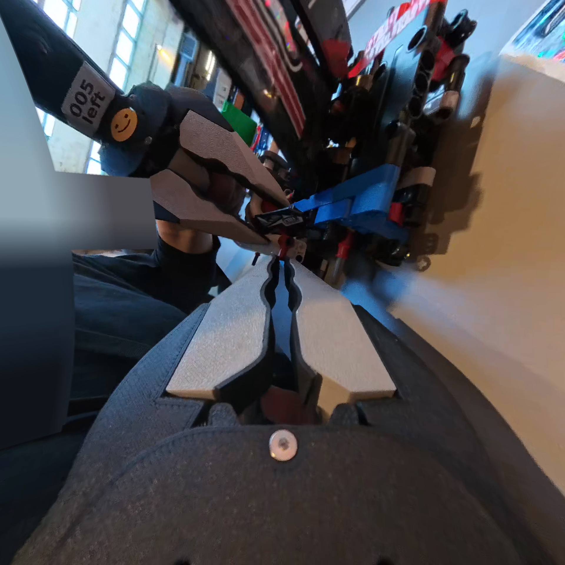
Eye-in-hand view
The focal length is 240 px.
est. distance the surface at 134,31 to the surface at 426,239: 710 cm
the surface at 333,199 range from camera: 10 cm
estimated depth of the surface at 157,78: 472 cm
the surface at 545,145 distance to camera: 8 cm
lens-to-surface at 413,212 distance: 9 cm
sensor-to-surface at 134,31 distance: 452 cm
